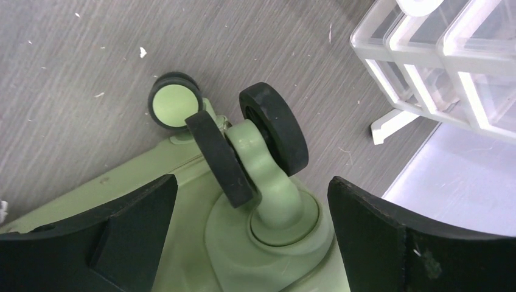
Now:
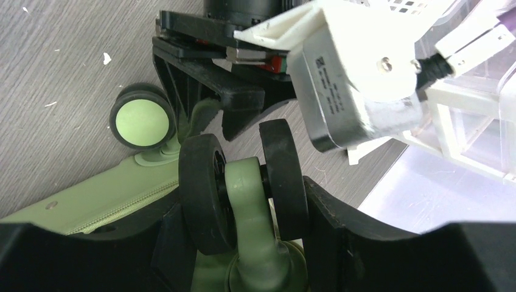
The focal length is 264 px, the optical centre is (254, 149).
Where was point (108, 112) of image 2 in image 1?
[145, 100]
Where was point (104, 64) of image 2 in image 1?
[141, 57]
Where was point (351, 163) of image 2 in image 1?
[376, 143]
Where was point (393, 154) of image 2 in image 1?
[422, 134]
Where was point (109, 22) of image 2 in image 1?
[144, 19]
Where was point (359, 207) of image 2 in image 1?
[388, 189]
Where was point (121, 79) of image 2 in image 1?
[155, 70]
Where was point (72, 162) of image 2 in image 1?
[118, 146]
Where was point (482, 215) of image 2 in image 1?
out of view
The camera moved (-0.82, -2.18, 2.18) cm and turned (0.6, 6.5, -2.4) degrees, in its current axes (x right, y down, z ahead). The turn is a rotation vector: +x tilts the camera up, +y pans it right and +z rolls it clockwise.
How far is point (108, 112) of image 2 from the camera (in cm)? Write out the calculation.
In image 1: (145, 100)
Lens distortion: small
With the camera's turn undone = (145, 100) rotated by (-0.6, -6.5, 2.4) degrees = (111, 95)
Disparity in y = 95 - 112 = -17 px
Pixels from centre = 95 - 149 = -54 px
Depth = (focal length * move down - pixels from centre * move ahead) / disparity = (264 * (-2.18) - (-54) * 2.18) / (-17) = (-575.52 - (-117.72)) / (-17) = -457.8 / (-17) = 26.9 cm
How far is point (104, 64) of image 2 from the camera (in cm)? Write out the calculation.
In image 1: (141, 57)
Lens distortion: small
With the camera's turn undone = (141, 57) rotated by (-0.6, -6.5, 2.4) degrees = (108, 49)
Disparity in y = 49 - 64 = -15 px
Pixels from centre = 49 - 149 = -100 px
Depth = (focal length * move down - pixels from centre * move ahead) / disparity = (264 * (-2.18) - (-100) * 2.18) / (-15) = (-575.52 - (-218)) / (-15) = -357.52 / (-15) = 23.8 cm
